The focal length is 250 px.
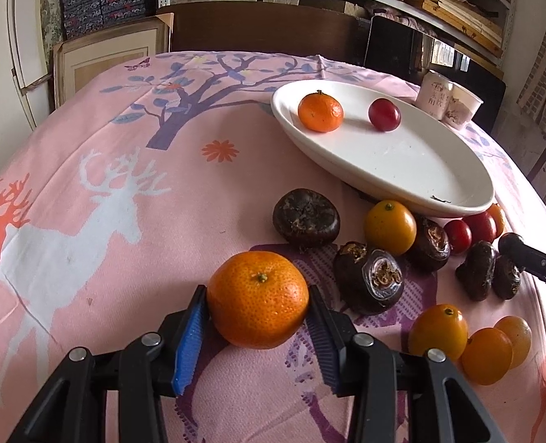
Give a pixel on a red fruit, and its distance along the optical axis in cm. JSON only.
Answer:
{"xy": [383, 114], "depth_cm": 25.7}

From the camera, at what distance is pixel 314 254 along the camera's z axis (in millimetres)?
160

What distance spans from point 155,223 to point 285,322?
4.36 inches

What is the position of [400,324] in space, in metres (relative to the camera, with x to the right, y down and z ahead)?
(0.079, 0.062, 0.133)

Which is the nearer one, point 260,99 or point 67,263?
point 67,263

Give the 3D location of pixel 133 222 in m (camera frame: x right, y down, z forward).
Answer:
(-0.095, 0.000, 0.155)

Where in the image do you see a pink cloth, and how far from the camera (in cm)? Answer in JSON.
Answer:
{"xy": [66, 247], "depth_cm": 13.0}

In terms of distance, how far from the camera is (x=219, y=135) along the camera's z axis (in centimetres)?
23.2

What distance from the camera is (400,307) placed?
5.53 inches

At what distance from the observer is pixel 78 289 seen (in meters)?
0.115

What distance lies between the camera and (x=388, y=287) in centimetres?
12.8

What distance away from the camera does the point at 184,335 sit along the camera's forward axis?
7.6 cm

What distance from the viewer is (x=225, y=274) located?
0.338 feet

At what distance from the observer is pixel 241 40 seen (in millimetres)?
898

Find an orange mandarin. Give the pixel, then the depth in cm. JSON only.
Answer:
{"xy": [320, 112], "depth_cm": 22.2}

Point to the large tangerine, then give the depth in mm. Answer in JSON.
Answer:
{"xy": [258, 299], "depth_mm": 96}

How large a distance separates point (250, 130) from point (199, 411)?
23.6 cm

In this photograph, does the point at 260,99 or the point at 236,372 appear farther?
the point at 260,99

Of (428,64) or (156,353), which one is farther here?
(428,64)

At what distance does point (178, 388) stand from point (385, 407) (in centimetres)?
5.7

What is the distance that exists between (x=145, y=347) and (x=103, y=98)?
0.376 m
